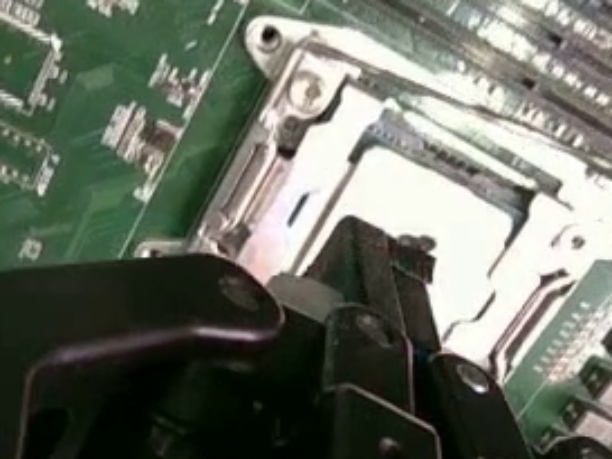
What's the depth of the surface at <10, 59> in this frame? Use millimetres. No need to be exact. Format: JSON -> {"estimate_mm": 190}
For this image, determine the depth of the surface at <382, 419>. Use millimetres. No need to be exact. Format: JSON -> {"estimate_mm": 96}
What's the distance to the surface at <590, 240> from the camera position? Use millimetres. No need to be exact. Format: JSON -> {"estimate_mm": 202}
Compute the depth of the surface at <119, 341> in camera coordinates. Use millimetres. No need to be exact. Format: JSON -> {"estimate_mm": 93}
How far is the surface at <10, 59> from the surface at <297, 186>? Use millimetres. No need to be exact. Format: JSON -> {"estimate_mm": 66}
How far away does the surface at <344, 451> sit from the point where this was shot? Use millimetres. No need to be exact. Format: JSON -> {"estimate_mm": 87}
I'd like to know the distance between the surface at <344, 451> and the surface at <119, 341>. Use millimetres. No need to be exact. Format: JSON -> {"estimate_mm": 26}
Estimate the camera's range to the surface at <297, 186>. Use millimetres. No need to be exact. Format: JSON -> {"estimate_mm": 193}
